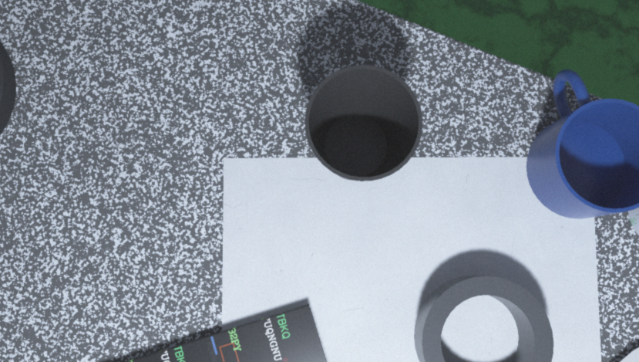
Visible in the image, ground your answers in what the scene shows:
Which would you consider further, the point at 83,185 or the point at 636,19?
the point at 636,19

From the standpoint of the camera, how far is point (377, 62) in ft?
2.167

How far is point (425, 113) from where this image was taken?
65.5 centimetres

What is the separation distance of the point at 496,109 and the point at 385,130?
10.5 centimetres

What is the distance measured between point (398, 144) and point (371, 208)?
2.84 inches

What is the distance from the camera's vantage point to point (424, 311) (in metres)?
0.609

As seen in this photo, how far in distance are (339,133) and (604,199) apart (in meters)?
0.242

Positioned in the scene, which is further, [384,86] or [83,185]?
[83,185]

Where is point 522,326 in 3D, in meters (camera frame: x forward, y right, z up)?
(0.615, 0.172, -0.123)

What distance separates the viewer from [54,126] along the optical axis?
0.652 meters

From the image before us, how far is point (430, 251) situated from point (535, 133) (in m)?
0.143

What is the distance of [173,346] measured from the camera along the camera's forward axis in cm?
62.2

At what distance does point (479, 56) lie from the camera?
662 millimetres

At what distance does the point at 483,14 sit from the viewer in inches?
63.22

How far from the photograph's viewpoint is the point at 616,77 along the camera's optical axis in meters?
1.591

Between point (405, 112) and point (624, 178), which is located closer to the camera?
point (405, 112)

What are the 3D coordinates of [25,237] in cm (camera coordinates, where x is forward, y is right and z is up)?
(64.1, -26.0, -5.0)

